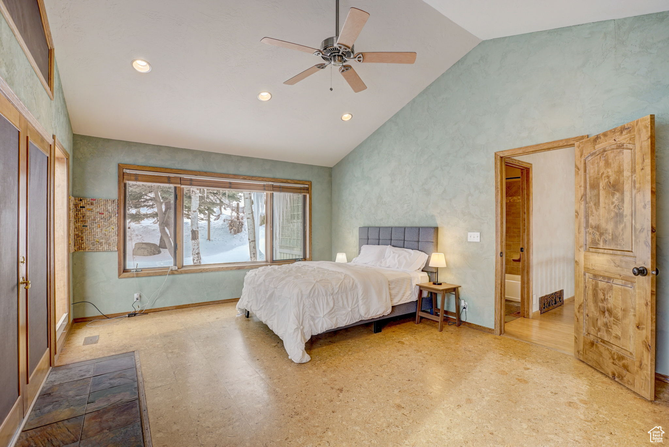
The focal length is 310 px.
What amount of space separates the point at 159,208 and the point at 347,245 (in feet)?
10.7

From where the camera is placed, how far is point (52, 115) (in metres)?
2.94

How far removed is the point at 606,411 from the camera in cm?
213

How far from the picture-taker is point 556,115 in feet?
10.3

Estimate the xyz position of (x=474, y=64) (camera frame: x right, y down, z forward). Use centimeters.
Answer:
(170, -193, 381)

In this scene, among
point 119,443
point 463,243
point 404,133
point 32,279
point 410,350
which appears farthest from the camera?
point 404,133

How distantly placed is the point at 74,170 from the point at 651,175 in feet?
19.8

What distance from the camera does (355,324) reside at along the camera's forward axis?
346 centimetres

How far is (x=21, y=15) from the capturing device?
201 cm

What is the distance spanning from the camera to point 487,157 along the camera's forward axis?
147 inches

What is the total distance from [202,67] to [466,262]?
3.81 m

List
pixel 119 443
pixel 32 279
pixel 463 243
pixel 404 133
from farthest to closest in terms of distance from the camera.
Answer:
pixel 404 133, pixel 463 243, pixel 32 279, pixel 119 443

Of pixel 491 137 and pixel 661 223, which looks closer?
pixel 661 223

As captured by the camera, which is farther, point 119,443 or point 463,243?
point 463,243

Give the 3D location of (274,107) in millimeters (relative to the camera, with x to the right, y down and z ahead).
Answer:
(-801, -1560, 4215)

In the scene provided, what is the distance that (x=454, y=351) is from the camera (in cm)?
318

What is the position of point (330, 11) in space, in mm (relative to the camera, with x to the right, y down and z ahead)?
(-41, -1985, 2941)

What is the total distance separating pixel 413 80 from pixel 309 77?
144 cm

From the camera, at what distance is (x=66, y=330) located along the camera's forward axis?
3627mm

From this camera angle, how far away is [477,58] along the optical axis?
3785 mm

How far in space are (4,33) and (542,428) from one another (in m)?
3.92

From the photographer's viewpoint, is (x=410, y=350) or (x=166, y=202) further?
(x=166, y=202)

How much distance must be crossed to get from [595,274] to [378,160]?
132 inches
